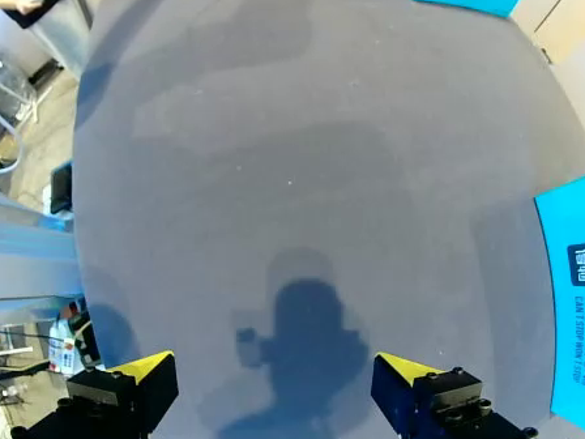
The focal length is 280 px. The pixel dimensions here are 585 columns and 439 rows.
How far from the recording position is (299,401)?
0.25 metres

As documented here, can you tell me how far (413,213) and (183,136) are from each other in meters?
0.29

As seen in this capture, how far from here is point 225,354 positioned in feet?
0.87

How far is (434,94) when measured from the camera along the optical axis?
0.32 m

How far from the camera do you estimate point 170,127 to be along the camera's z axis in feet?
1.05

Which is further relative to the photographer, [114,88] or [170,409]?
[114,88]

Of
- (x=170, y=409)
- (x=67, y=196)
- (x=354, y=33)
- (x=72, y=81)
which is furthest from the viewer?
(x=72, y=81)

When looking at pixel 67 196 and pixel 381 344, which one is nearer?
pixel 381 344

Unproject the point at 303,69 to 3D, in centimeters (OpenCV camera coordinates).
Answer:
(1.7, -20.1, 32.9)

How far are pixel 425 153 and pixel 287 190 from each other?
0.567 feet

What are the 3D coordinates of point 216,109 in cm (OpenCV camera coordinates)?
(-9.4, -14.4, 32.3)

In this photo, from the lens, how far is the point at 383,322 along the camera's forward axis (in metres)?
0.27

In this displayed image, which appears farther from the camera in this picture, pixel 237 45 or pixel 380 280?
pixel 237 45

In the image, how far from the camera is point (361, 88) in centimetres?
32.0

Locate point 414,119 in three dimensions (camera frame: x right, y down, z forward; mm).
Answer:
(154, -130, 310)

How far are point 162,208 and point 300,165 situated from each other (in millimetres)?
169

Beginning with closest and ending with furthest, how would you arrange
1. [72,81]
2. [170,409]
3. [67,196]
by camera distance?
[170,409], [67,196], [72,81]

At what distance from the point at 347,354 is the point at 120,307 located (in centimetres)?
27.7

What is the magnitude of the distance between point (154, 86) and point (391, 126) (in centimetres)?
33.1

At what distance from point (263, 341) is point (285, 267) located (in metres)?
0.08

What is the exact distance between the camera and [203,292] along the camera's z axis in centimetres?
28.0

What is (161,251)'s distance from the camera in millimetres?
291

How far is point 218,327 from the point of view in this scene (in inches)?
10.73
